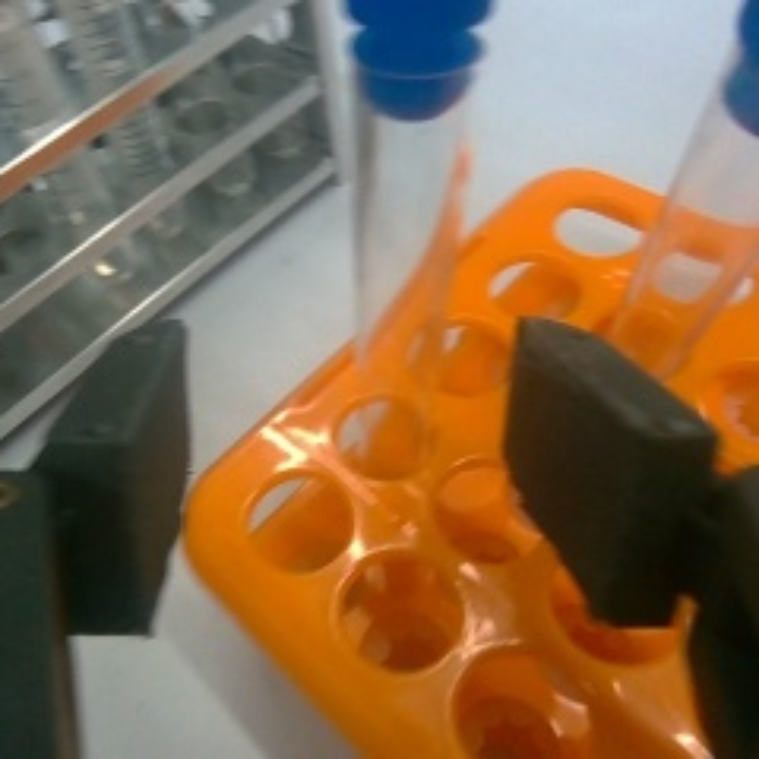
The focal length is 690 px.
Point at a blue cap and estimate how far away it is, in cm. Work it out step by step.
Position in the image: (415, 49)
Edge pixels: (355, 60), (475, 60)
Apparent span = 475 - 355 = 120 px
Actual span ≈ 1.3 cm
Depth = focal length × actual span / apparent span = 690 × 1.3 / 120 = 7.5 cm
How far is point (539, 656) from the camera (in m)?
0.099
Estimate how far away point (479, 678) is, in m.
0.099
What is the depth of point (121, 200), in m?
0.188
